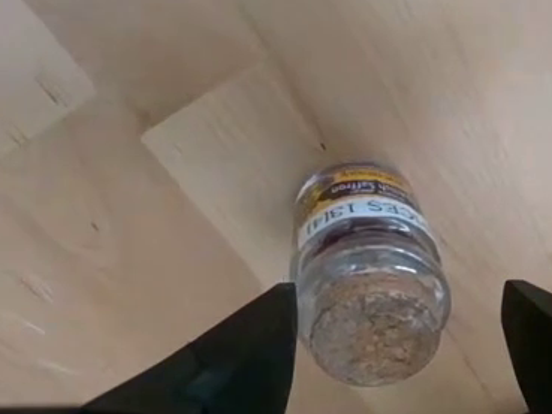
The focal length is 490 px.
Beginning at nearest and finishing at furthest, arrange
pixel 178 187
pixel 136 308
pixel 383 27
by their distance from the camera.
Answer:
pixel 383 27, pixel 178 187, pixel 136 308

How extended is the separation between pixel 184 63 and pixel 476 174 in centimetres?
9.4

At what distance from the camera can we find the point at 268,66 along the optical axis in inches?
5.51

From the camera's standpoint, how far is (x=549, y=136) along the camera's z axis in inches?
5.57

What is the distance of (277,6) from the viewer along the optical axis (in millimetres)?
133

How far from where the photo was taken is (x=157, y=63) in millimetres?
143

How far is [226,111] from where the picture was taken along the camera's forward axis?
14.7cm

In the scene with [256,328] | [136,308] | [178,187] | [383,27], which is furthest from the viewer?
[136,308]

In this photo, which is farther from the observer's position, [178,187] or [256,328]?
[178,187]

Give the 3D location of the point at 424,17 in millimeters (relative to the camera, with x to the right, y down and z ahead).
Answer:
(40, -52, 130)

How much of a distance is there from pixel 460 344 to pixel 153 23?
15.3 centimetres

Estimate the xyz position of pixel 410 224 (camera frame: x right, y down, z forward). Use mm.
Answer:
(35, 5, 122)

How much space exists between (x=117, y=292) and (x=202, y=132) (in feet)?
0.225

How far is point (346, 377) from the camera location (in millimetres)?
116

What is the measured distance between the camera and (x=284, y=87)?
14.2 cm

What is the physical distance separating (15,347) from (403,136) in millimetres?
161

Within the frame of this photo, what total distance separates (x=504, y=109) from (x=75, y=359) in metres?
0.178

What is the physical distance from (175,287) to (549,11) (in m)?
0.147

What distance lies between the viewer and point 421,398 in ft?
0.647

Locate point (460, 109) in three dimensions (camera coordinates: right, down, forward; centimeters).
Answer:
(5.5, -2.9, 14.0)

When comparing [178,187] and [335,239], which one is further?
[178,187]

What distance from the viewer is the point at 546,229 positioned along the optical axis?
156 millimetres

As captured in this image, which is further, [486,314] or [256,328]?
[486,314]
